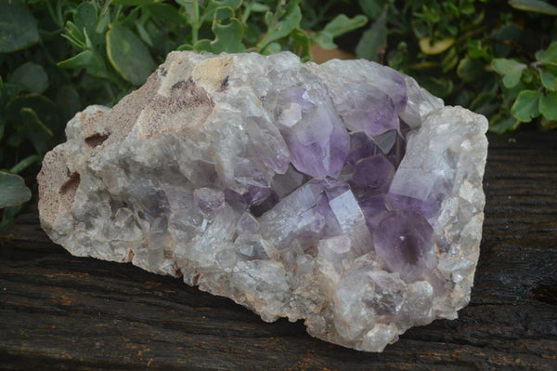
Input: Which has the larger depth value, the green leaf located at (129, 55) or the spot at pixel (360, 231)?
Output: the green leaf located at (129, 55)
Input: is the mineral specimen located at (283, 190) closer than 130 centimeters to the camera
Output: yes
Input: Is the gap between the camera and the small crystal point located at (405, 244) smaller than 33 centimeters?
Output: no
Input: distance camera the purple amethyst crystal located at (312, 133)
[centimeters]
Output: about 54 centimeters
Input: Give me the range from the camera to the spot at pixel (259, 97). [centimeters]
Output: about 55 centimeters
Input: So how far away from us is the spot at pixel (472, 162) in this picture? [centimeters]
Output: about 55 centimeters
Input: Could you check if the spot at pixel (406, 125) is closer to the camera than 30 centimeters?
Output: no
